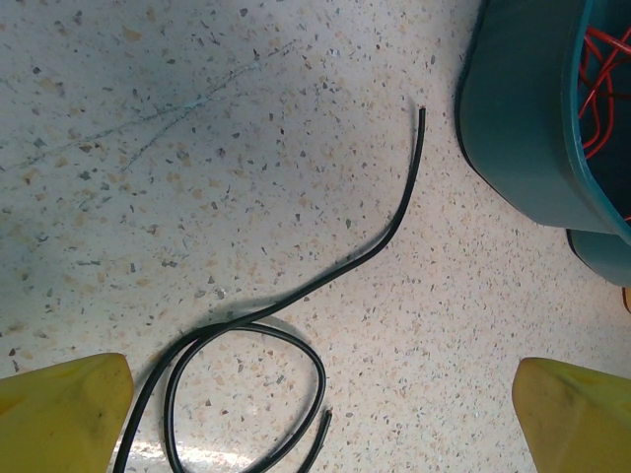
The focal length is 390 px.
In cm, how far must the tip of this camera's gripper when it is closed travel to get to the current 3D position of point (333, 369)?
8.9

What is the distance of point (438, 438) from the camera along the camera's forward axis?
0.747 feet

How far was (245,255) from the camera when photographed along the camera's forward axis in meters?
0.148

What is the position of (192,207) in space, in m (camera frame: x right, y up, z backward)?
(-0.043, 0.010, -0.135)

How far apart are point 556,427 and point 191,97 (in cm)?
13.8

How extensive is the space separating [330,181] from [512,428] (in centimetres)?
24.3

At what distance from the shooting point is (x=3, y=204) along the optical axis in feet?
0.342

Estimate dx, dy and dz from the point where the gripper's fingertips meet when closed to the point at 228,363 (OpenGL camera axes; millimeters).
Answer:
(-35, -14, -53)

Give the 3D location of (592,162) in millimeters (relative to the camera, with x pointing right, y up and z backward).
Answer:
(206, 55, -283)

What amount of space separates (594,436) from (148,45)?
152 mm

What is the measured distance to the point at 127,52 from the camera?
12.0 centimetres

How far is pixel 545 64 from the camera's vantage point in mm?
169

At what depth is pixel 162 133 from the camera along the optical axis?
0.127 metres

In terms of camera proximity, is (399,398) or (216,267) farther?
(399,398)

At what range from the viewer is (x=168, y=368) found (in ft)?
0.436

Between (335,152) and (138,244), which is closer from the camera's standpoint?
(138,244)

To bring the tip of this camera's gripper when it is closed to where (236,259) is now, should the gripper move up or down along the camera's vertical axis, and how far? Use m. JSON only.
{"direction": "up", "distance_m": 0.025}

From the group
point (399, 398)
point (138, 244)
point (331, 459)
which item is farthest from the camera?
point (399, 398)

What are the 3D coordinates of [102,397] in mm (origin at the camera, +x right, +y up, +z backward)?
(-47, -35, -83)

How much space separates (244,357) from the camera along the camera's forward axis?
0.150 metres

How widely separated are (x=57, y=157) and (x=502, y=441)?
316 mm

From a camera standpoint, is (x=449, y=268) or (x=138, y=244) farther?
(x=449, y=268)

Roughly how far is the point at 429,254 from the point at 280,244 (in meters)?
0.096

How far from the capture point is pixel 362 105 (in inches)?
7.01

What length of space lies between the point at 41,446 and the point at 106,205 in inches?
2.84

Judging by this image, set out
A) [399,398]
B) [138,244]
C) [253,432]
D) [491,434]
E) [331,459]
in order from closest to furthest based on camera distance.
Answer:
[138,244] → [253,432] → [331,459] → [399,398] → [491,434]

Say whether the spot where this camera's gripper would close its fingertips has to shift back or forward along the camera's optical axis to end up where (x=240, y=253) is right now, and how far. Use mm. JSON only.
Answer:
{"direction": "forward", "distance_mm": 53}
